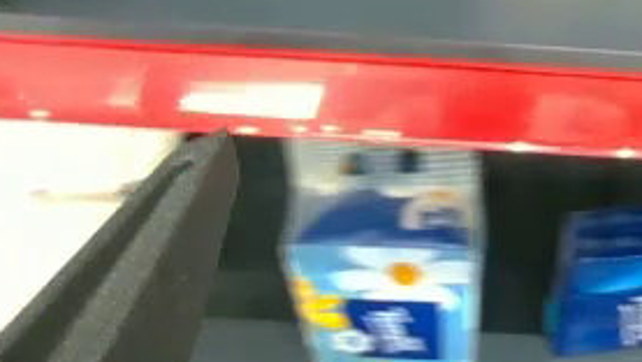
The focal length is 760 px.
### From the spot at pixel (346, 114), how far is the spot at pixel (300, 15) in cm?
5.3

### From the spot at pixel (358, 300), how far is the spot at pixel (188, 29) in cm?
28.6

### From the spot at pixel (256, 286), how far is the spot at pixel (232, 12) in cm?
44.6

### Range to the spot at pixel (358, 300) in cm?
58.3

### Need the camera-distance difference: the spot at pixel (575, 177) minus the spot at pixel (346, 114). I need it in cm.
44.0

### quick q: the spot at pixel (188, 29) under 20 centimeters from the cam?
no

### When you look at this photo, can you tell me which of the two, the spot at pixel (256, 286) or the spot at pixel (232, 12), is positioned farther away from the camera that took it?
spot at pixel (256, 286)

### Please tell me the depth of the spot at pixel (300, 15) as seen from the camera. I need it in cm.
36.1

